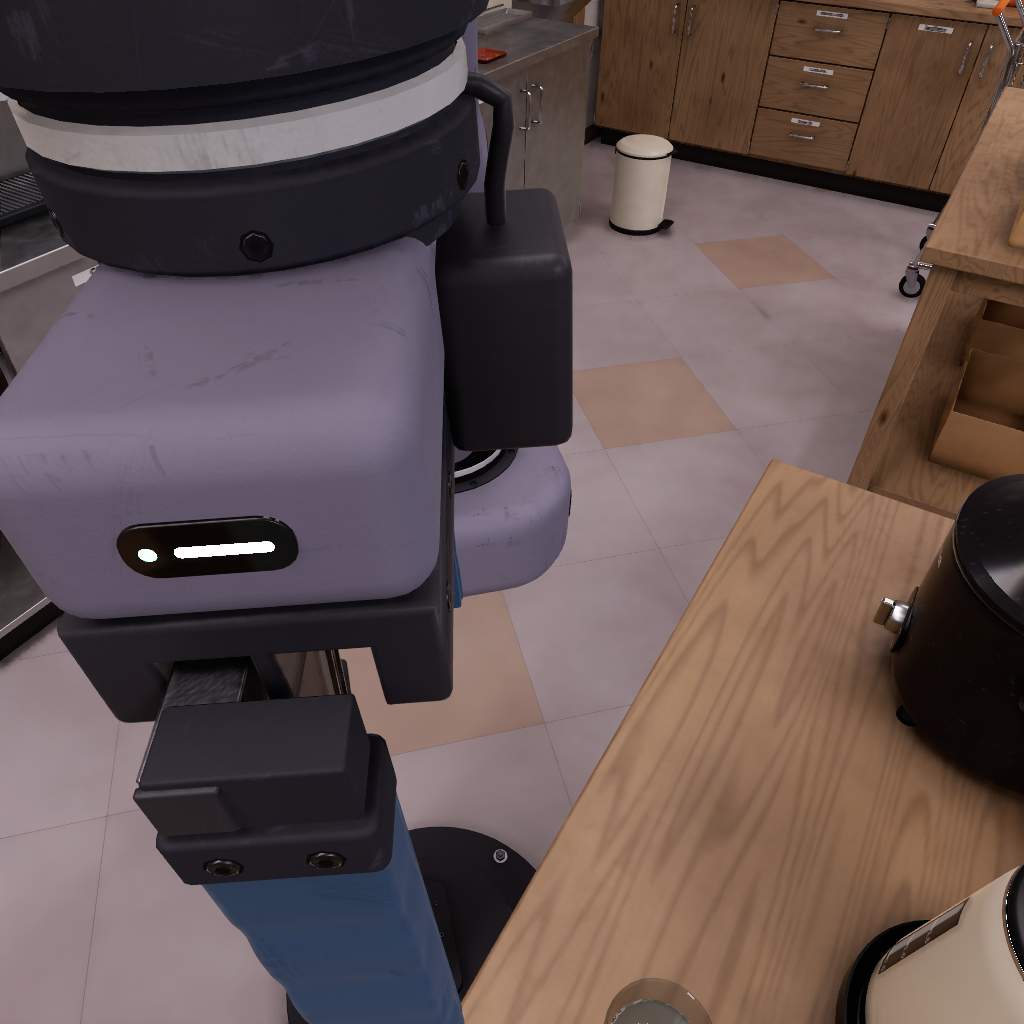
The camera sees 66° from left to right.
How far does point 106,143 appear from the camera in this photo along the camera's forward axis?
91mm

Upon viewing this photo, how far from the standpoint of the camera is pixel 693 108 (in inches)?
164.13

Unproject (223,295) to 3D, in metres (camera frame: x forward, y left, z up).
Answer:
(0.098, 0.036, 0.027)

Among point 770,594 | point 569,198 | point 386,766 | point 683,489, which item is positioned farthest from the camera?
point 569,198

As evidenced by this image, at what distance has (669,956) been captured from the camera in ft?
2.011

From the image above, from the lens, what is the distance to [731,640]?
84.3 cm

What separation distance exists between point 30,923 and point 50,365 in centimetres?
173.1

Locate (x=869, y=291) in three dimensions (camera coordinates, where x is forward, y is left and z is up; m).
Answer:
(3.285, -1.479, 0.913)

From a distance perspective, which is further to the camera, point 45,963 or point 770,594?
point 45,963

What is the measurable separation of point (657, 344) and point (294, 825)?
9.758 ft

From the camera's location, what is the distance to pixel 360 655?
6.131ft

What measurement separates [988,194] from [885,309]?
4.688 ft

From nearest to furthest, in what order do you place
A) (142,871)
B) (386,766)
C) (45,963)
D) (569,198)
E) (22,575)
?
(386,766), (45,963), (142,871), (22,575), (569,198)

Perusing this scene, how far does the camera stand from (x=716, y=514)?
2254mm

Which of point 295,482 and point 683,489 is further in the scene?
point 683,489

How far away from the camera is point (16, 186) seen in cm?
166.2

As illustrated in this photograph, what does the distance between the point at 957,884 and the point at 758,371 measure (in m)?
2.359

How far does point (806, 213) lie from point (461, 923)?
3684 mm

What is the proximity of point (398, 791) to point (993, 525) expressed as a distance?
4.149ft

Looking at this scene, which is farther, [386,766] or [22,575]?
[22,575]

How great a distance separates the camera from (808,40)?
373.2cm

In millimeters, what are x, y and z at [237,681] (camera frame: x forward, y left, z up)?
(102, 35, -22)

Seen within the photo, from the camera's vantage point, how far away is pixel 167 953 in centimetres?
138.7
